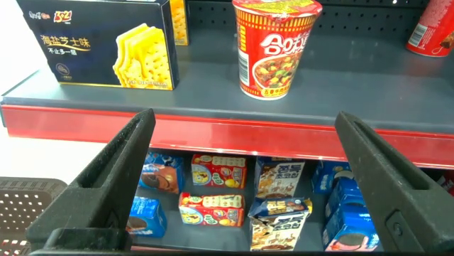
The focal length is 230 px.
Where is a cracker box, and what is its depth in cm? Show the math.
Location: (106, 42)
Opposite edges: (40, 45), (174, 45)
Size in pixels = 174 − 40 = 134 px
True size ≈ 15.8 cm
Distance from the camera = focal length × true size / size in pixels = 230 × 15.8 / 134 = 27.1 cm
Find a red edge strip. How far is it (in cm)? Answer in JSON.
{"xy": [218, 135], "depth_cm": 26.5}
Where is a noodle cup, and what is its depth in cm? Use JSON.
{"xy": [274, 21], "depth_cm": 21.4}
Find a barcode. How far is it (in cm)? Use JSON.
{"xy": [421, 28], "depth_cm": 39.1}
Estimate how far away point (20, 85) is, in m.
0.291
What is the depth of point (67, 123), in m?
0.275
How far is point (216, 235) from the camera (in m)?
0.561
